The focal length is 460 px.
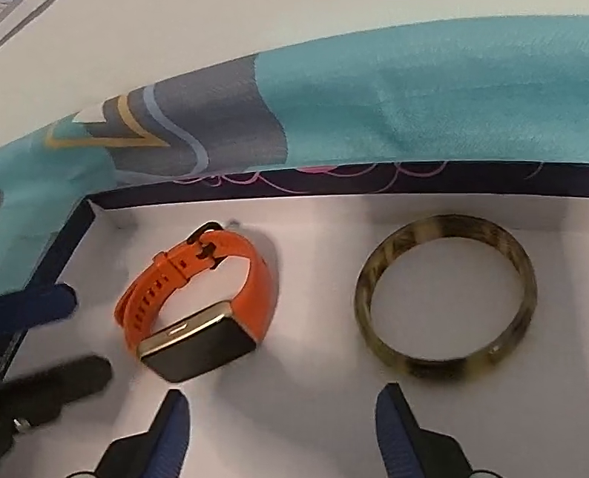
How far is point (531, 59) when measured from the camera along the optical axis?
6.60 inches

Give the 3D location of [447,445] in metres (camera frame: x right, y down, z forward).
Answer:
(0.033, 0.043, 0.085)

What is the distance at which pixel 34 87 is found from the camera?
0.34m

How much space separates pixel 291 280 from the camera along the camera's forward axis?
181 mm

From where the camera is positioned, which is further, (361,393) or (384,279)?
(384,279)

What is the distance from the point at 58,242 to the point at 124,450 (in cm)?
19.0

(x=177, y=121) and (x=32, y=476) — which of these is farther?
(x=177, y=121)

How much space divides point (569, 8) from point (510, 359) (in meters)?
0.15

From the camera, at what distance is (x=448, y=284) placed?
0.15m

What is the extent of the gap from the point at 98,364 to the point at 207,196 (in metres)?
0.10

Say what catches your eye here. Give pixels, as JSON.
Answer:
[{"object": "orange watch", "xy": [204, 304]}, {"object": "mottled bangle", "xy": [445, 301]}]

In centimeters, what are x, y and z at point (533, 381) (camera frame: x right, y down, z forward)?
(7.2, 4.1, 11.7)

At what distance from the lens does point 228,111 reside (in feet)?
0.86

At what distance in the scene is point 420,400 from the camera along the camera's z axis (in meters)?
0.13

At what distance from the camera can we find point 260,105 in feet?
0.82

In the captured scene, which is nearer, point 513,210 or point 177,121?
point 513,210

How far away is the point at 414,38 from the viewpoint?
194 millimetres

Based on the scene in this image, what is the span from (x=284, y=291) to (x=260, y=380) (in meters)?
0.04
